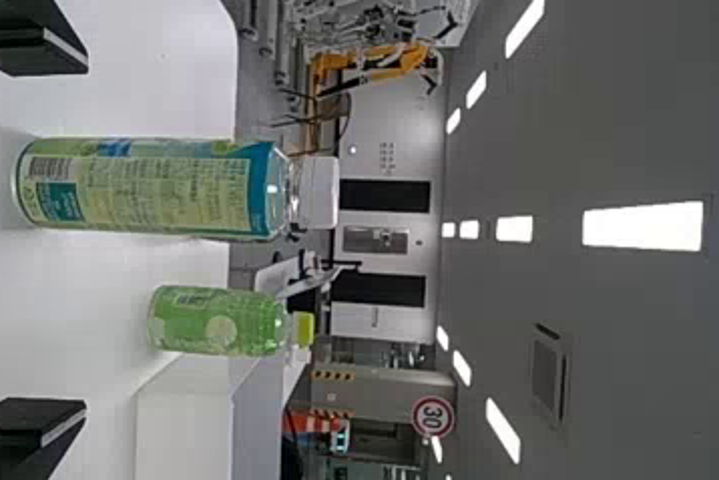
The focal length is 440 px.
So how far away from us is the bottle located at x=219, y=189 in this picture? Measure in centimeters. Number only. 22.7
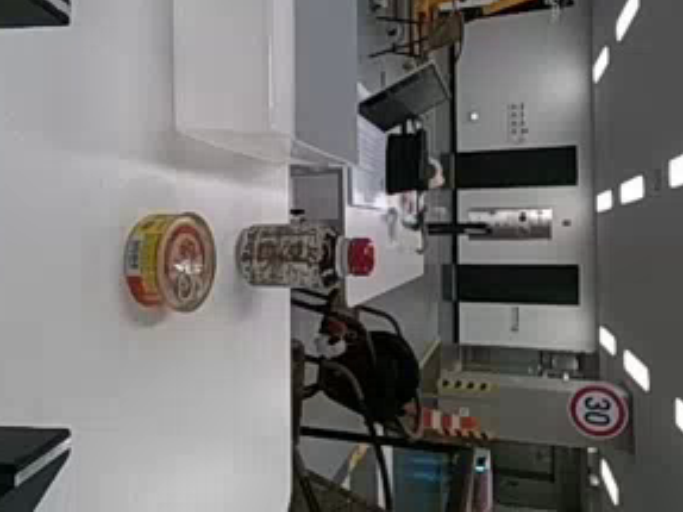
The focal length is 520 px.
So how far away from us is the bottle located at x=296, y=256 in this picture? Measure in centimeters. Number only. 50.9
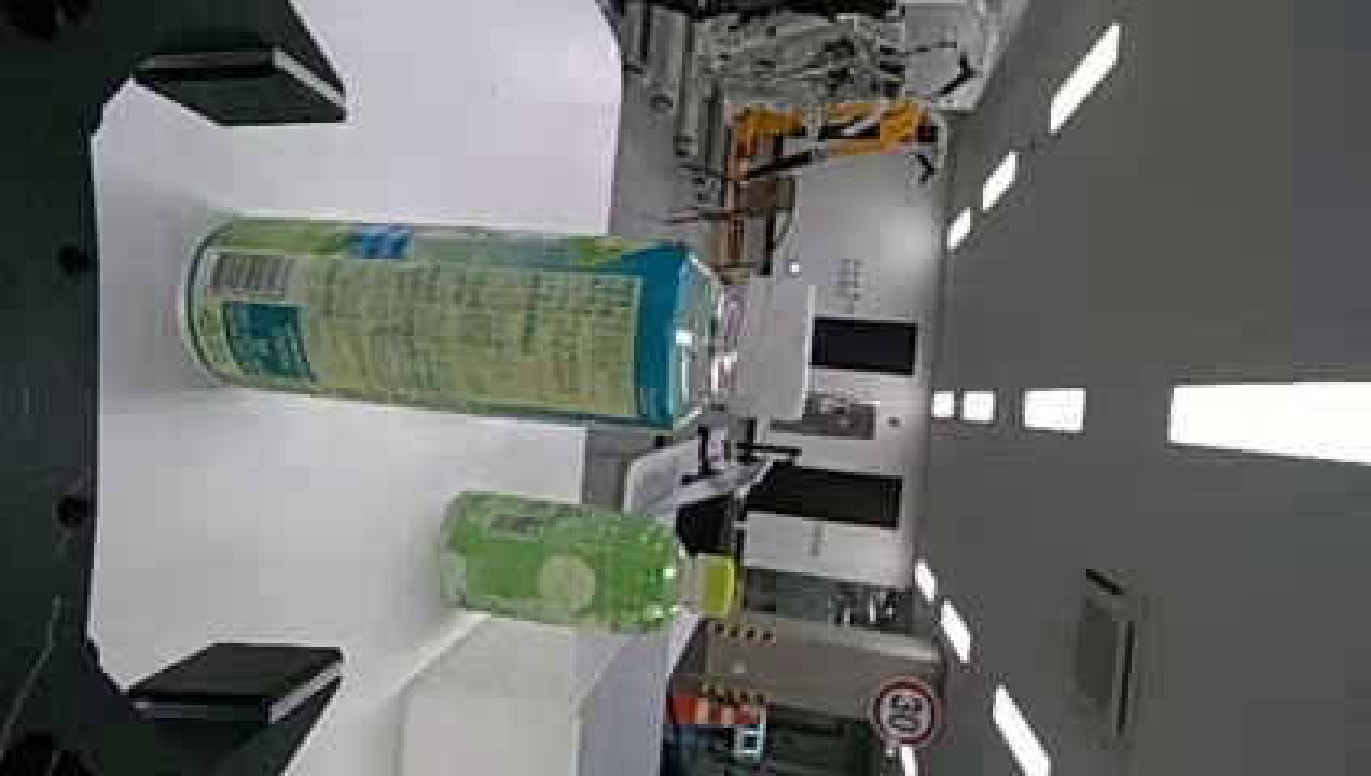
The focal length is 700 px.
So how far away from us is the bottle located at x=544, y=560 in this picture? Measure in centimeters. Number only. 35.6
